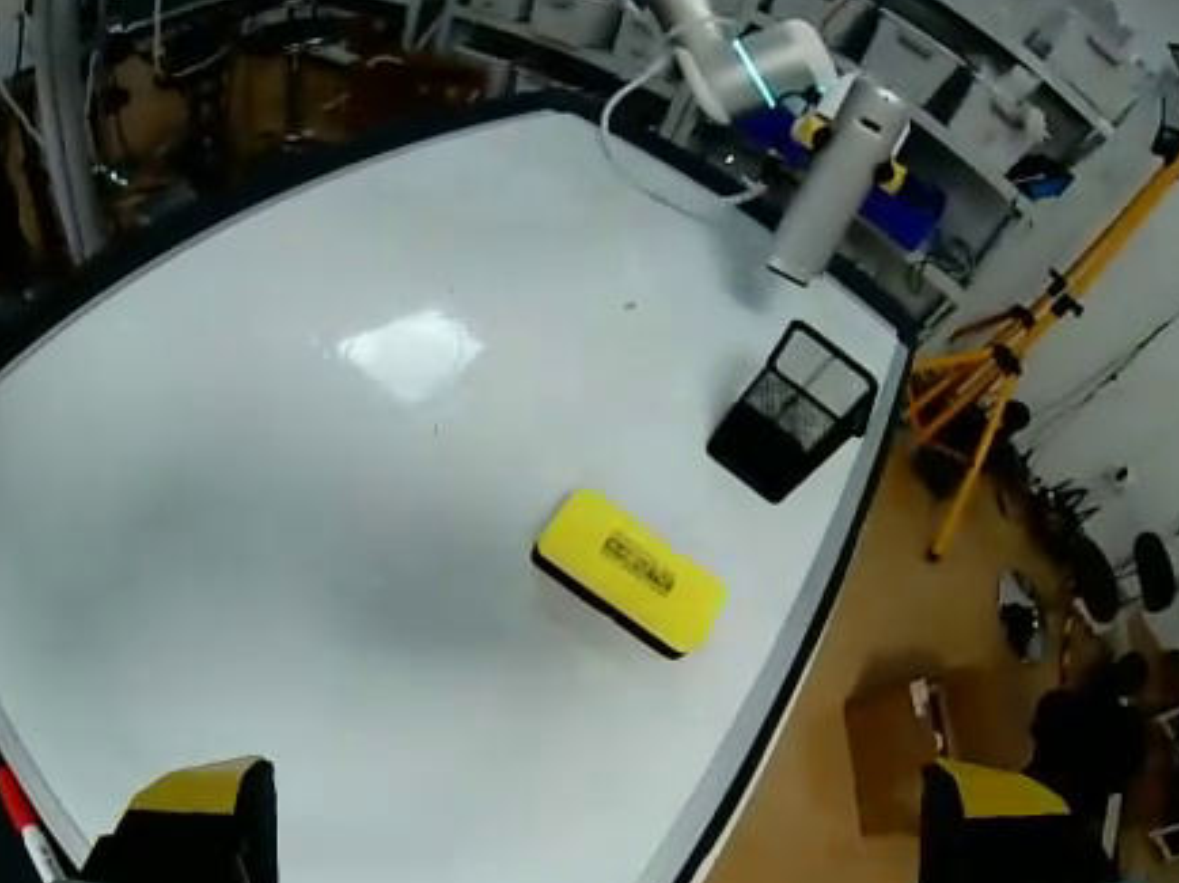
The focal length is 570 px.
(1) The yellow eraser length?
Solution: around 4.2 inches
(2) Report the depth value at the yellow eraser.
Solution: around 12.5 inches
